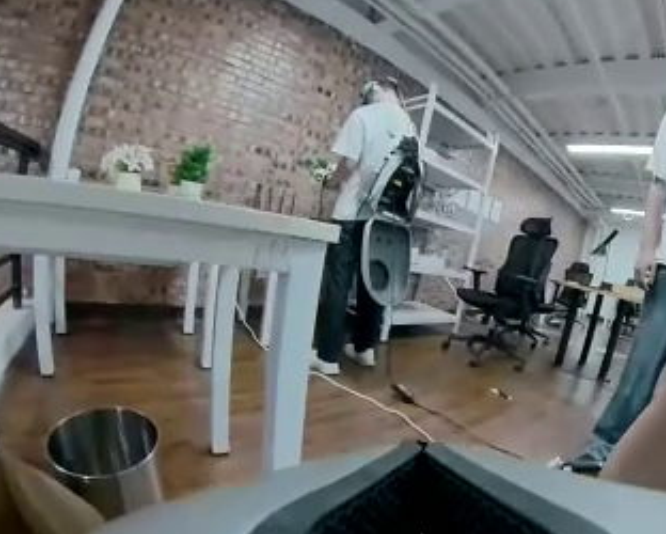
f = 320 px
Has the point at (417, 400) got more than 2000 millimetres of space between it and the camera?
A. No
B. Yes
A. No
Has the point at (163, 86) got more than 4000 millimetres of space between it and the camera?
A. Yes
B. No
B. No
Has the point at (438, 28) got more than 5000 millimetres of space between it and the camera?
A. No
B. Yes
A. No
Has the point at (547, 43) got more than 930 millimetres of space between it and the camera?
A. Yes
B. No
A. Yes
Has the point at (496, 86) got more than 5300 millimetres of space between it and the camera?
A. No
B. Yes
A. No
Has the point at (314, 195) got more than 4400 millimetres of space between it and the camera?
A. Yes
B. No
B. No
